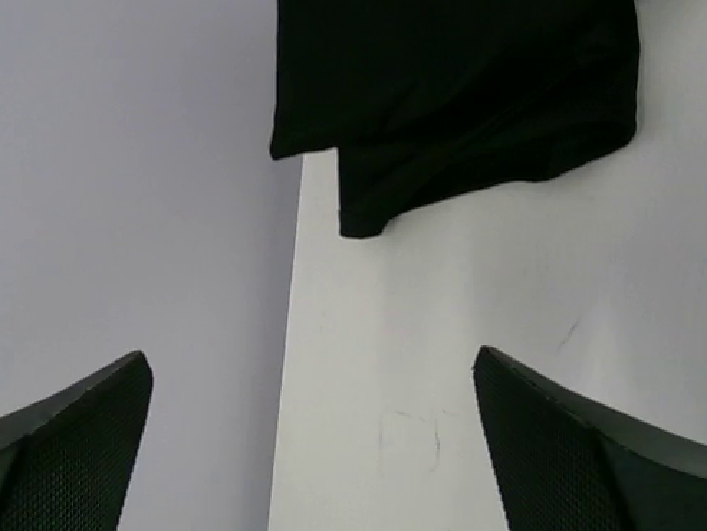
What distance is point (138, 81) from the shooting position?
0.350 m

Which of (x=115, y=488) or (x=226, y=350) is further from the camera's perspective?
(x=226, y=350)

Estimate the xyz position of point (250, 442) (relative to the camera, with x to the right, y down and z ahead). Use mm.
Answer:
(-76, 130, 402)

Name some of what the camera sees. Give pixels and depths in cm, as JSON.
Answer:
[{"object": "shirt", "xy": [457, 59], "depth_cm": 22.7}]

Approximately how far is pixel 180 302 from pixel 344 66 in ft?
0.642

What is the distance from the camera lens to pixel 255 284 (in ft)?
1.320

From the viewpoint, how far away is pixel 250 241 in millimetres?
399

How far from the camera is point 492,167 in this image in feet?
0.811

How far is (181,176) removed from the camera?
1.208 ft

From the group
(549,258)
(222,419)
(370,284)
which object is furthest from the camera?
(222,419)

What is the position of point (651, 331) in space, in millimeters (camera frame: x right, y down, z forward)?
(101, 23, 196)

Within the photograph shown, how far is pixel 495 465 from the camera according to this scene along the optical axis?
135 mm

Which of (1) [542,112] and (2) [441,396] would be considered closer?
(1) [542,112]

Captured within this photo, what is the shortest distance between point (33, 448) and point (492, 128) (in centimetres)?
20.4

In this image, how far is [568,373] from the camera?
8.58 inches

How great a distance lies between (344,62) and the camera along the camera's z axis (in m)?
0.256

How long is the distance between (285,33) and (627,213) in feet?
0.591

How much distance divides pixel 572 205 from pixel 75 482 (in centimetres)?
19.5
